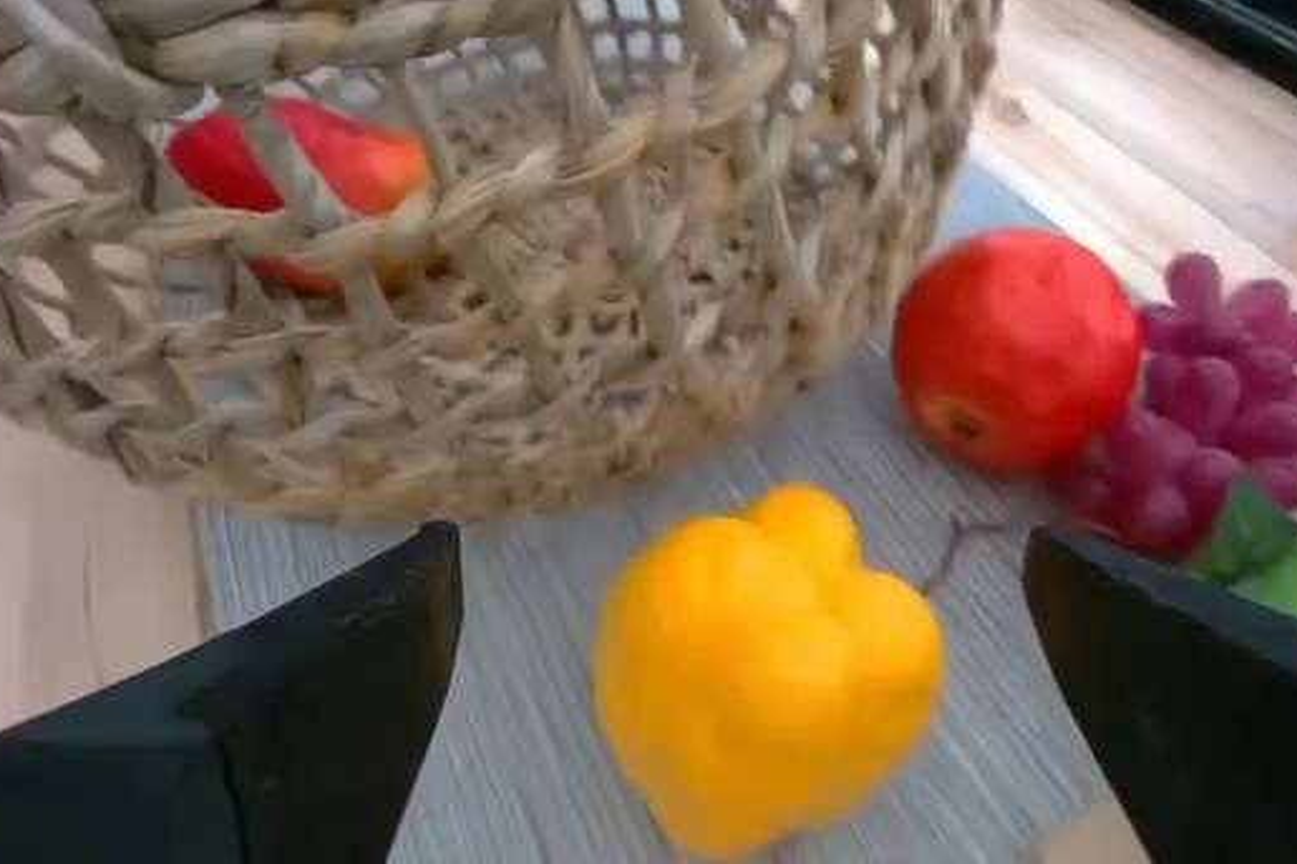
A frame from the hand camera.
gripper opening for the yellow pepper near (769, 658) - 3 inches
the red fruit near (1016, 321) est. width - 3 inches
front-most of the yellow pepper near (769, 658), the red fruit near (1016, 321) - The yellow pepper
